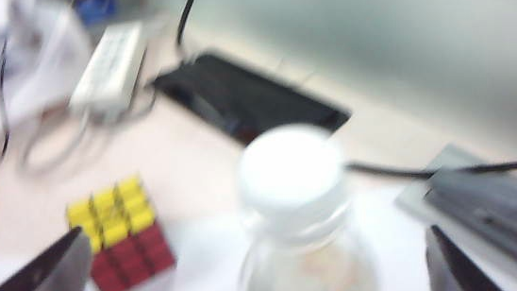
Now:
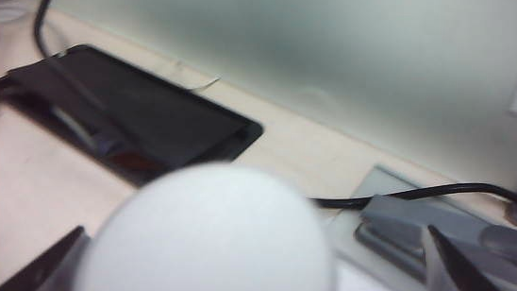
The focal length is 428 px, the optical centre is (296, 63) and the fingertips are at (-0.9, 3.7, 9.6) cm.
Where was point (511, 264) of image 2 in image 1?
out of view
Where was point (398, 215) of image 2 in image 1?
[460, 183]
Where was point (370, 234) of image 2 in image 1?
[438, 197]
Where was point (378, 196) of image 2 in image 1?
[447, 169]
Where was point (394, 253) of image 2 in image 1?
[457, 212]
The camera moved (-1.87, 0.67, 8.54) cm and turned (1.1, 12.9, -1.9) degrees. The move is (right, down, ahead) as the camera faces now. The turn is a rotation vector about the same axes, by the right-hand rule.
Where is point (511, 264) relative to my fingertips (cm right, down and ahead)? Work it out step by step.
In image 1: out of view, so can't triangulate
Depth ≈ 23.3 cm
Right of the camera = (x - centre x) × depth / focal length = (511 - 296) × 23.3 / 428 = 11.7 cm
Down from the camera = (y - centre y) × depth / focal length = (264 - 63) × 23.3 / 428 = 10.9 cm
From the fingertips = (right, down, depth) - fingertips = (11.7, 10.9, 23.3) - (-0.9, 3.7, 9.6) = (12.6, 7.2, 13.7) cm
Between the fingers? no
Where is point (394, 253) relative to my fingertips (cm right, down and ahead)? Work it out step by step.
In image 1: (457, 212)
Lens distortion: small
Without the rotation = (457, 212) rotated by (-1.1, -12.9, 1.9) degrees = (350, 216)
Shift in x = 350 - 394 = -44 px
Pixels from centre = 350 - 296 = 54 px
Depth = (focal length × move right - pixels from centre × move ahead) / shift = (428 × (-1.87) - 54 × 8.54) / (-44) = (-800.36 - 461.16) / (-44) = -1261.52 / (-44) = 28.7 cm
Right of the camera = (x - centre x) × depth / focal length = (394 - 296) × 28.7 / 428 = 6.6 cm
Down from the camera = (y - centre y) × depth / focal length = (253 - 63) × 28.7 / 428 = 12.7 cm
From the fingertips = (right, down, depth) - fingertips = (6.6, 12.7, 28.7) - (-0.9, 3.7, 9.6) = (7.5, 9.0, 19.1) cm
Between the fingers? no
